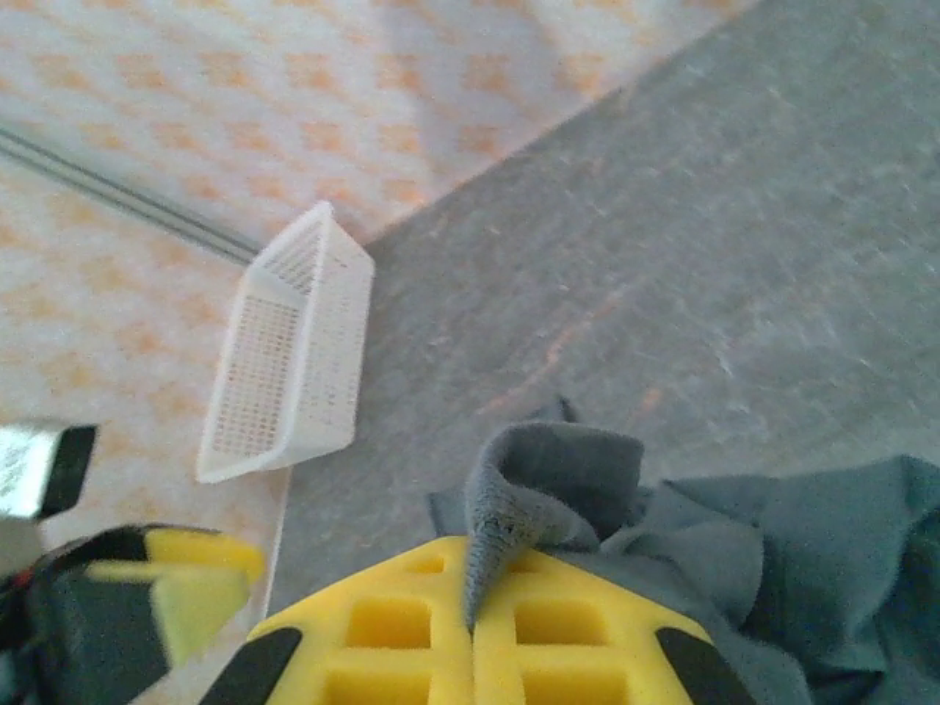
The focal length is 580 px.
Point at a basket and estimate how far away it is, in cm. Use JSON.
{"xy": [312, 363], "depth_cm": 65.4}
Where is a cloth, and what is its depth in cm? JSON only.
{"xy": [824, 627], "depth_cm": 26.5}
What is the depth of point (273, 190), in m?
0.788
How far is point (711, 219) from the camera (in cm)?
45.8
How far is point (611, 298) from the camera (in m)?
0.502
